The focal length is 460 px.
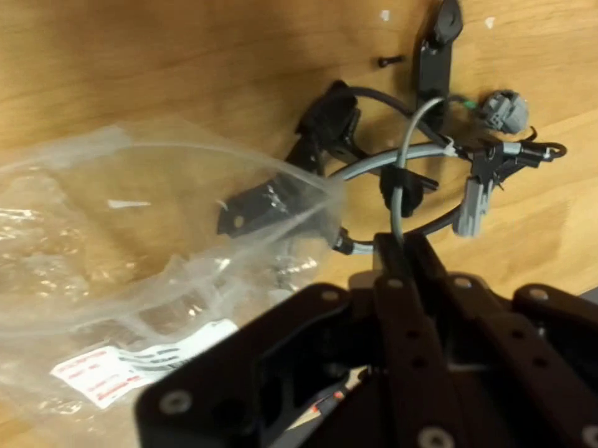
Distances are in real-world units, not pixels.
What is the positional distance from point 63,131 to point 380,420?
21.5cm

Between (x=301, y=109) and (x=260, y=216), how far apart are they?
6.9cm

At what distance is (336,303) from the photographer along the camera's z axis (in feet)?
0.38

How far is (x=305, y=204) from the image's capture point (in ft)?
0.93

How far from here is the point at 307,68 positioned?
0.26m

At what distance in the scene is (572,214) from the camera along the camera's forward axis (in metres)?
0.41

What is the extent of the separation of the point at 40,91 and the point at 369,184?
0.19m

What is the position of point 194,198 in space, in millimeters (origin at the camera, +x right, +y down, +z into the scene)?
(-61, -15, 273)

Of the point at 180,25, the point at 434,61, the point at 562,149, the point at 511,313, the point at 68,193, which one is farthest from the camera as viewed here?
the point at 562,149

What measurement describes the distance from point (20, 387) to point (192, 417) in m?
0.26

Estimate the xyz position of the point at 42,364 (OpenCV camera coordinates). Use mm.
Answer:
(-148, 82, 274)

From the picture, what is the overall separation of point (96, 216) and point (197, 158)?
63 mm

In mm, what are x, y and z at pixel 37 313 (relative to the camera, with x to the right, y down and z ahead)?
(-143, 49, 261)

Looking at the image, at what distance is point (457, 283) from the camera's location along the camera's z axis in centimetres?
12.5

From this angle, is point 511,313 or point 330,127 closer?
point 511,313

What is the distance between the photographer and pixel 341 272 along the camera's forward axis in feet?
1.11

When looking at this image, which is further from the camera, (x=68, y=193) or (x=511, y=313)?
(x=68, y=193)

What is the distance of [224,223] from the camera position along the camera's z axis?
0.29 m

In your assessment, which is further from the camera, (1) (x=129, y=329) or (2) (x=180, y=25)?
(1) (x=129, y=329)

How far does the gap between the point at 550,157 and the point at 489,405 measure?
0.880 feet

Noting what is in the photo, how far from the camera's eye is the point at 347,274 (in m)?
0.34

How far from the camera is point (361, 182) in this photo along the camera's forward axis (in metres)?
0.30

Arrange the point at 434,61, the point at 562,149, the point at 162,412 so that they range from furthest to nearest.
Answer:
the point at 562,149 > the point at 434,61 > the point at 162,412
